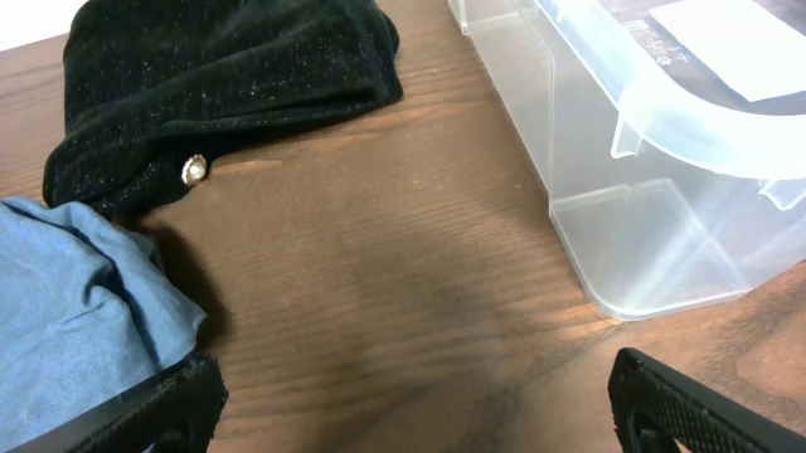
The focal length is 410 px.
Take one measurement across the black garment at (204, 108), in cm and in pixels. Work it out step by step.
Physical span ≈ 24.1 cm
Edge pixels: (66, 108), (373, 108)
Span in the image = 373 - 66 = 307 px
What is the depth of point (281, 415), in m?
0.196
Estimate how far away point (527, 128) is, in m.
0.255
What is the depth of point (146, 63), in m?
0.316
